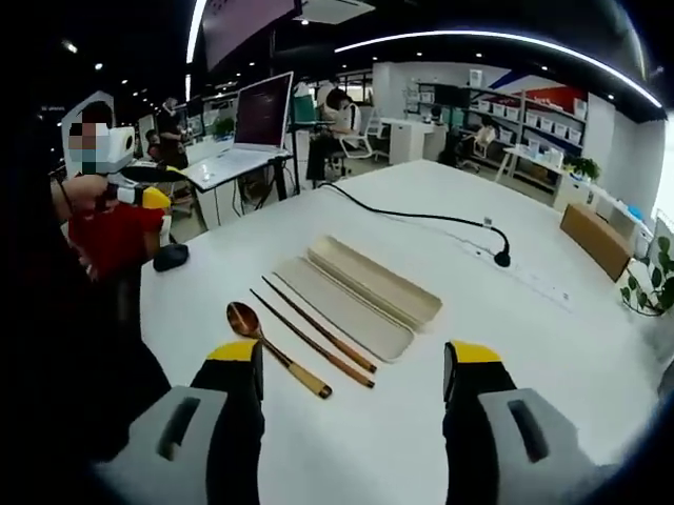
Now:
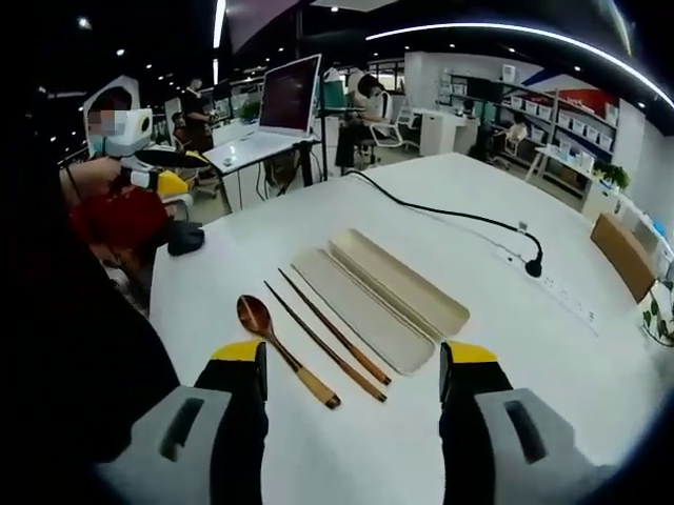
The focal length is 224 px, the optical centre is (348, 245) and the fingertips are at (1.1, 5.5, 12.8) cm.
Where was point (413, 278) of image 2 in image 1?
[387, 276]
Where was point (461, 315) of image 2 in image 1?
[434, 304]
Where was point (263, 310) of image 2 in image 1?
[252, 315]
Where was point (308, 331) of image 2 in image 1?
[295, 331]
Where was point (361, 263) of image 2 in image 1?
[339, 266]
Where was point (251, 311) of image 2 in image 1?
[240, 316]
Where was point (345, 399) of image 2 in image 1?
[336, 388]
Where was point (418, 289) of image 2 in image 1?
[393, 285]
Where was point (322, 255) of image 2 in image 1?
[302, 261]
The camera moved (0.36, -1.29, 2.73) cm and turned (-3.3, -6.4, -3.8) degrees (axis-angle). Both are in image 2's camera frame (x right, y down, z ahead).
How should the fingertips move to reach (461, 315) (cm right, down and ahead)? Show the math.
Same point in image 1: (434, 304)
Lens distortion: too large to triangulate
Depth by eye ≈ 23.4 cm
Right of the camera ≈ 13.5 cm
Down from the camera ≈ 8.3 cm
From the fingertips = (right, down, depth) − fingertips = (13.5, 8.3, 23.4) − (1.1, 5.5, 12.8) = (12.4, 2.8, 10.6) cm
Would closing now pinch that exact spot? no
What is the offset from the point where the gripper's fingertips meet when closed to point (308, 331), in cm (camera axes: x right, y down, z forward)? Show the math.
Same point in image 1: (295, 331)
Lens distortion: small
With the camera's turn undone = (295, 331) rotated by (3.3, 6.4, 3.8) degrees = (317, 312)
Shift in y = 312 − 331 = -19 px
Pixels from centre = 312 − 245 = 67 px
Depth = (focal length × move down − pixels from centre × move ahead) ÷ shift = (224 × (-1.29) − 67 × 2.73) ÷ (-19) = (-288.96 − 182.91) ÷ (-19) = -471.87 ÷ (-19) = 24.8 cm
Right of the camera ≈ -4.8 cm
Down from the camera ≈ 10.3 cm
From the fingertips = (right, down, depth) − fingertips = (-4.8, 10.3, 24.8) − (1.1, 5.5, 12.8) = (-5.9, 4.8, 12.0) cm
Would closing now pinch that exact spot? no
